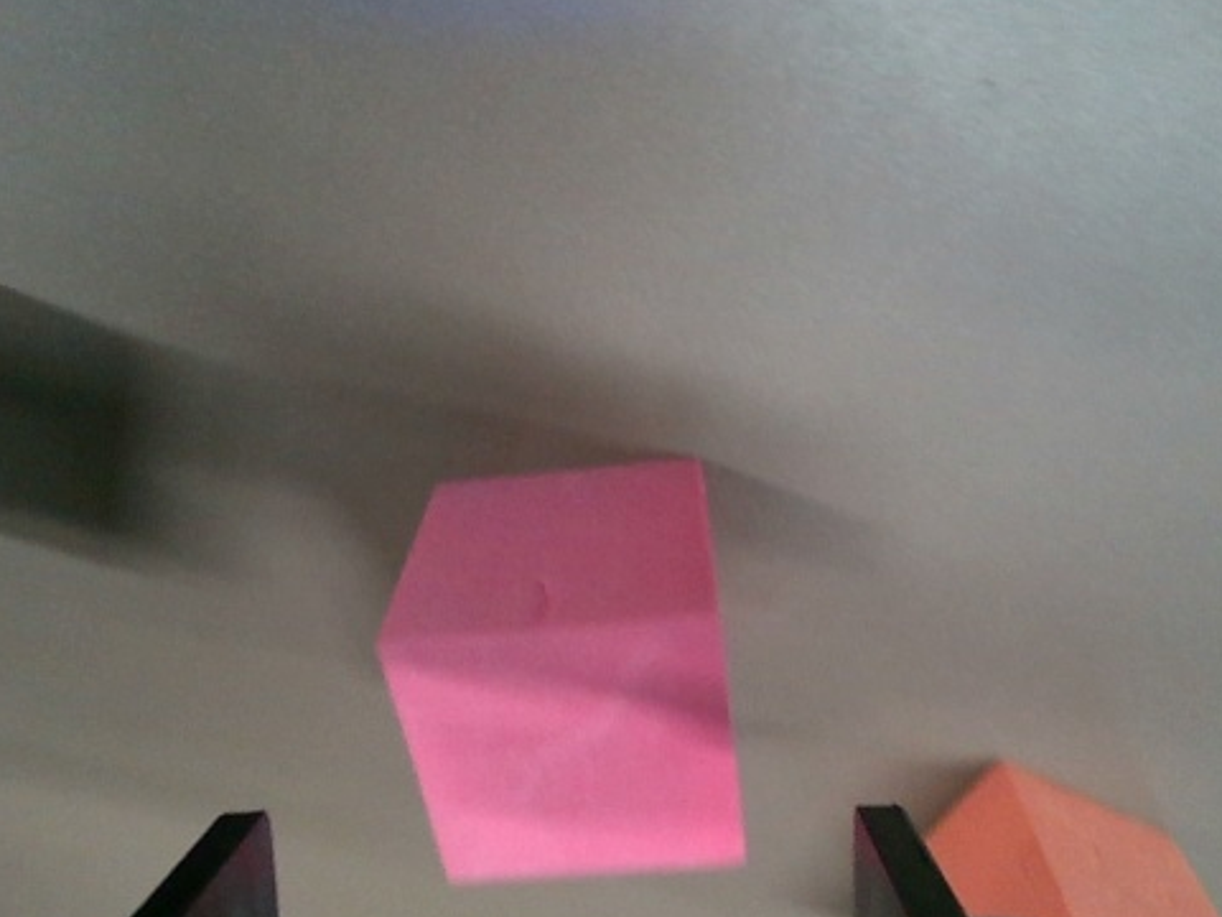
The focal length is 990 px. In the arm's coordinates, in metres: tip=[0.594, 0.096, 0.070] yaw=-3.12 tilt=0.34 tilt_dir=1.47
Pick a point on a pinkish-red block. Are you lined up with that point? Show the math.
Pinkish-red block: pixel (551, 643)
Where the gripper would land: (574, 764)
Gap right in the image ≈ -0.003 m
Gap up in the image ≈ 0.026 m
Image right, in the arm's axes = (cos(yaw), sin(yaw)) = (cos(-3.12), sin(-3.12)) = (-1.000, -0.022)
Image up, in the arm's axes = (-sin(yaw), cos(yaw)) = (0.022, -1.000)
Move = gap right × image right + gap up × image up = -0.003 × (-1.000, -0.022) + 0.026 × (0.022, -1.000) = (0.004, -0.026) m
New position = tip + move = (0.594, 0.096) + (0.004, -0.026) = (0.598, 0.070) m
Distance to move = √(0.004² + (-0.026)²) = 0.026 m
Lined up (within 0.02 m)? 0.026 ≥ 0.02, so no
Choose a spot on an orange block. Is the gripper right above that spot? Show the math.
Orange block: pixel (1029, 852)
Where the gripper would land: (574, 764)
Gap right in the image ≈ 0.103 m
Gap up in the image ≈ -0.059 m
Image right, in the arm's axes = (cos(yaw), sin(yaw)) = (cos(-3.12), sin(-3.12)) = (-1.000, -0.022)
Image up, in the arm's axes = (-sin(yaw), cos(yaw)) = (0.022, -1.000)
Move = gap right × image right + gap up × image up = 0.103 × (-1.000, -0.022) + (-0.059) × (0.022, -1.000) = (-0.104, 0.057) m
New position = tip + move = (0.594, 0.096) + (-0.104, 0.057) = (0.490, 0.153) m
Distance to move = √((-0.104)² + 0.057²) = 0.119 m
Lined up (within 0.02 m)? 0.119 ≥ 0.02, so no
